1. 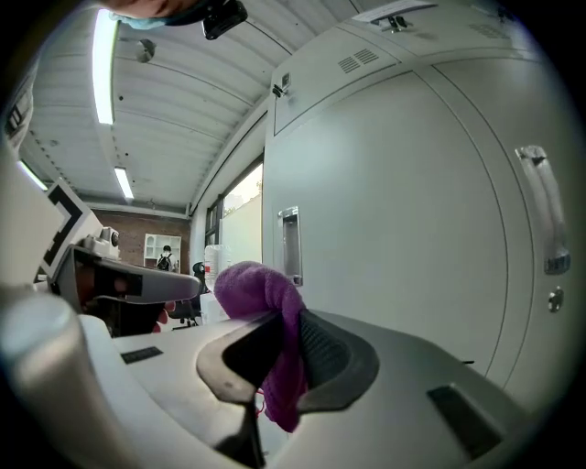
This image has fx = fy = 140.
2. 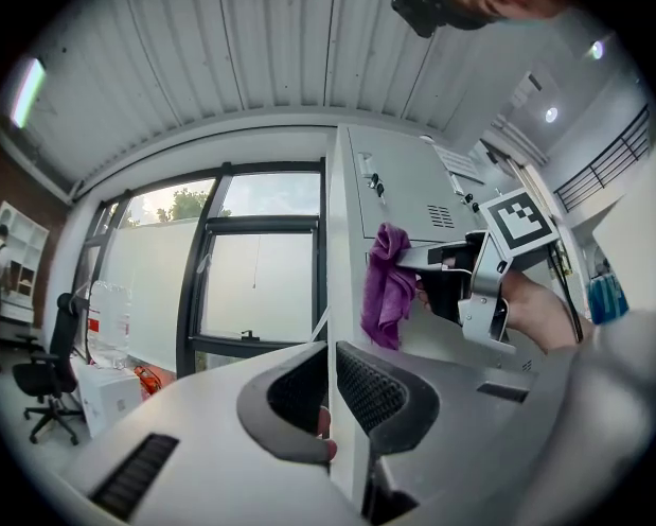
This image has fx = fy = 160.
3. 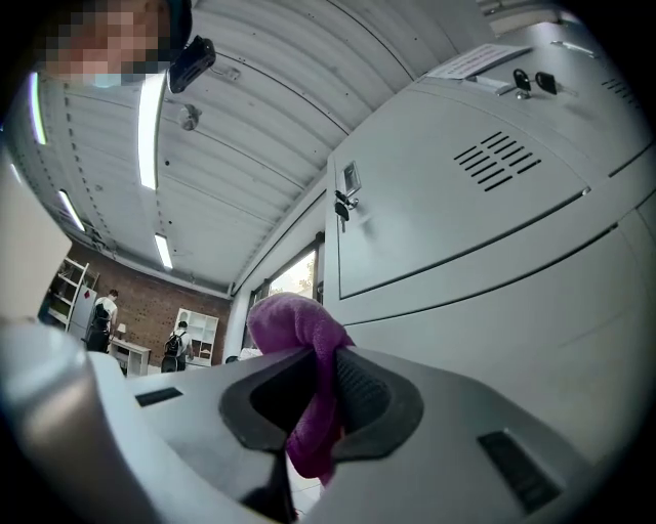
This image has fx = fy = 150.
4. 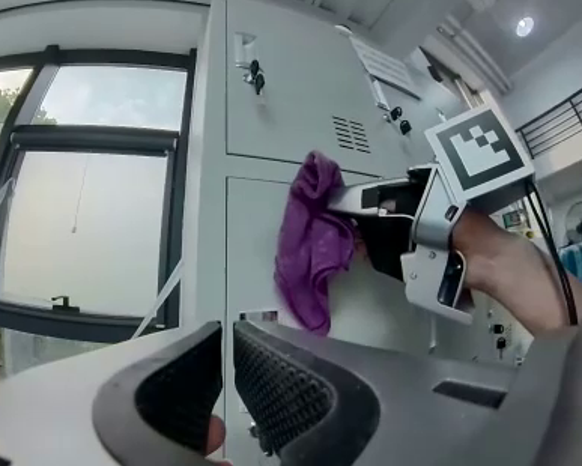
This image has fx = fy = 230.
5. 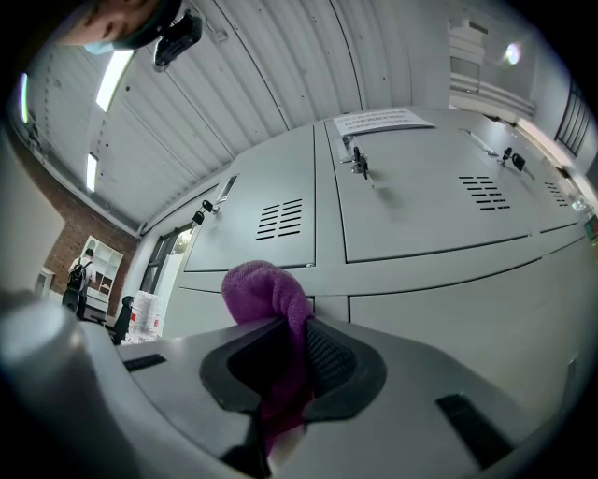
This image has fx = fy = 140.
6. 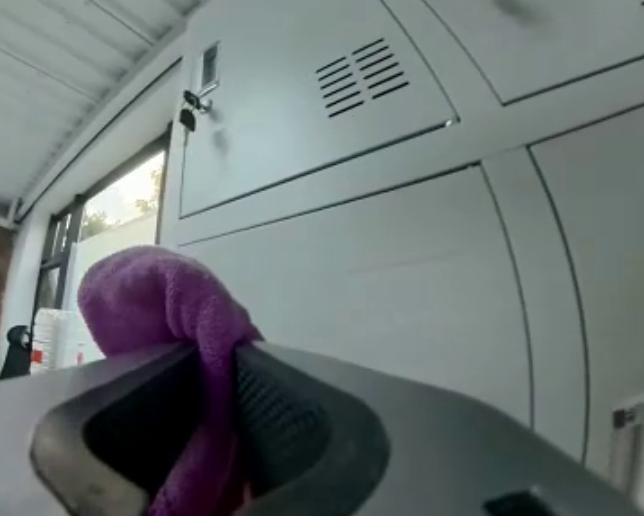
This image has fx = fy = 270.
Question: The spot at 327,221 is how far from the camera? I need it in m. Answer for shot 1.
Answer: 0.150 m

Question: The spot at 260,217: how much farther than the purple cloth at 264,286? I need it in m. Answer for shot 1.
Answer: 1.505 m

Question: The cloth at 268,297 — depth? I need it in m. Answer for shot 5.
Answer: 0.105 m

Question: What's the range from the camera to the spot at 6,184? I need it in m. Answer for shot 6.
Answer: 1.734 m

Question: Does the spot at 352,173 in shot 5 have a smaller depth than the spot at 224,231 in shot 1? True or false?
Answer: True

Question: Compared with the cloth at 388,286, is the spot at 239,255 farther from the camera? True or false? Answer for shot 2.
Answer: True

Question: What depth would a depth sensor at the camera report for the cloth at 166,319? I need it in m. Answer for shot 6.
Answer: 0.097 m

